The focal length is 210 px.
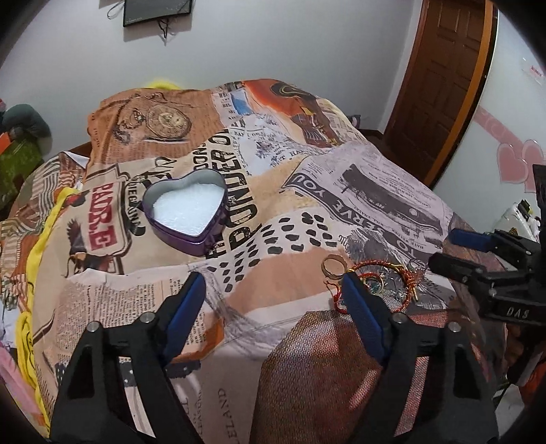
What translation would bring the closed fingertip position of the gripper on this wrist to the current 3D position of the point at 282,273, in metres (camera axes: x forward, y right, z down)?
(0.026, 0.007, 0.005)

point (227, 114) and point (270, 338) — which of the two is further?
point (227, 114)

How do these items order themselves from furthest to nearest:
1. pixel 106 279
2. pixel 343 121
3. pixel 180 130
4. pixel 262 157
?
pixel 343 121 → pixel 180 130 → pixel 262 157 → pixel 106 279

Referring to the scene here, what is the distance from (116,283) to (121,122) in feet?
1.353

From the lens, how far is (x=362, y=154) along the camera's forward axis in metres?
0.357

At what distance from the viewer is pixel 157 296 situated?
164 mm

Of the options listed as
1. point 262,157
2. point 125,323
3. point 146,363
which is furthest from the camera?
point 262,157

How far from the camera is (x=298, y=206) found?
0.678ft

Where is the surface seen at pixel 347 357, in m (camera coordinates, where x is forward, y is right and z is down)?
(0.104, 0.046, 0.085)

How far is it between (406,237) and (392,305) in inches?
4.07

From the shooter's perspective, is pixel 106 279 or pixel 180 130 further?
pixel 180 130

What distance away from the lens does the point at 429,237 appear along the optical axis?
0.681 feet

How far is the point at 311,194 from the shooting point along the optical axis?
0.220 metres

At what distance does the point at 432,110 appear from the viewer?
1.224 meters

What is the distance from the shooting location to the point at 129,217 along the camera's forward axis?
0.217 metres

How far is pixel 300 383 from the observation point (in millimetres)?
92

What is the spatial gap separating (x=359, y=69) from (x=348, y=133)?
143.0cm

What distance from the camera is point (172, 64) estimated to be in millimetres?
885

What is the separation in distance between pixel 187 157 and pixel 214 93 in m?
0.510

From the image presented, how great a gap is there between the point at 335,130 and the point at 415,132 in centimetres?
160.4

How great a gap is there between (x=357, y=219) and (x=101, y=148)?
517mm

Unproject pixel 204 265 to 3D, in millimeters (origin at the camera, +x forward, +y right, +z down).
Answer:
(200, -70, 46)

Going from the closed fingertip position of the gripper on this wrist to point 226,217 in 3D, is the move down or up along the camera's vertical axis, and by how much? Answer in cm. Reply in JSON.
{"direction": "up", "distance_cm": 3.8}

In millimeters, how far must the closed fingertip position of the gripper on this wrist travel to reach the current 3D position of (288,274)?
29

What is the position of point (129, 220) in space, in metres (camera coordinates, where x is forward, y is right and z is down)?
(0.216, -0.178, 0.000)

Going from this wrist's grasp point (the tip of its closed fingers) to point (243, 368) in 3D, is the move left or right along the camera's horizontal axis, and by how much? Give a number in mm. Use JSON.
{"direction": "left", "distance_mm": 18}

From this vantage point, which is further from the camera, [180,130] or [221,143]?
[180,130]
